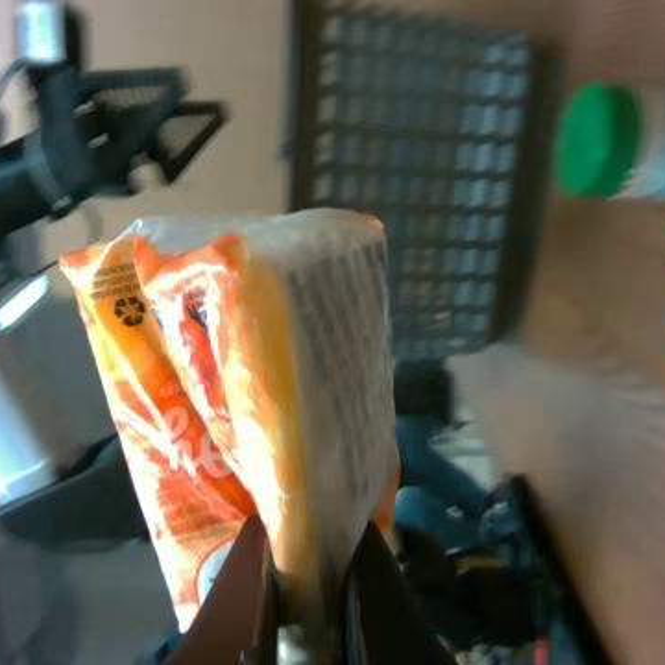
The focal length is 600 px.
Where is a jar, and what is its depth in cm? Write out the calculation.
Location: (641, 135)
Edges: (644, 199), (653, 88)
Apparent size = sqrt((653 - 644)**2 + (199 - 88)**2) = 111 px
Real size ~ 6.2 cm
Distance from the camera = focal length * real size / apparent size = 600 * 6.2 / 111 = 33.5 cm
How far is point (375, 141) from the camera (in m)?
0.589
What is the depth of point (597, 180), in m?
0.347
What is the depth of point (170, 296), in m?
0.080
